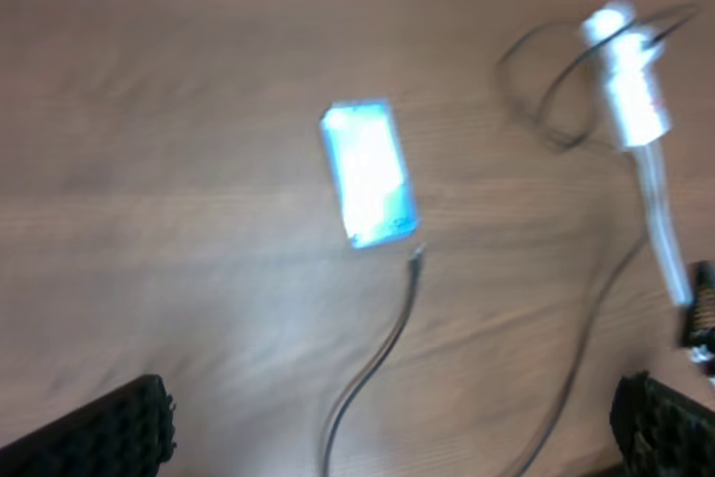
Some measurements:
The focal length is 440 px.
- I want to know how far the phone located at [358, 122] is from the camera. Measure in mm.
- 499 mm
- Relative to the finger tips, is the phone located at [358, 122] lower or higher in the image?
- higher
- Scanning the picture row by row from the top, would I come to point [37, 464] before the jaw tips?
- no
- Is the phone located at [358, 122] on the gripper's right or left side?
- left
